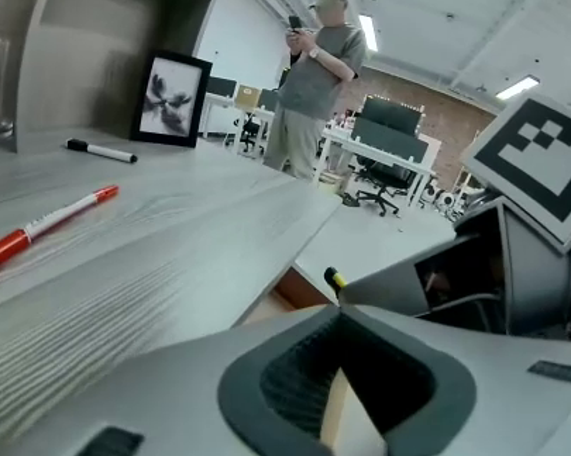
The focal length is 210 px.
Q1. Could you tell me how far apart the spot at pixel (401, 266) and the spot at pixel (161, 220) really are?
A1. 17.4 centimetres.

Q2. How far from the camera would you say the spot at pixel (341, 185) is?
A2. 256.5 centimetres.

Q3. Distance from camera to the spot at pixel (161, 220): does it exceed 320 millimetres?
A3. Nope.

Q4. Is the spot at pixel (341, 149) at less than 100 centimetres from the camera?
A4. Nope.

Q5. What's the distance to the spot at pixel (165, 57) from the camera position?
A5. 27.0 centimetres.

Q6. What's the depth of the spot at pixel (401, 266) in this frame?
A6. 10.7 centimetres.

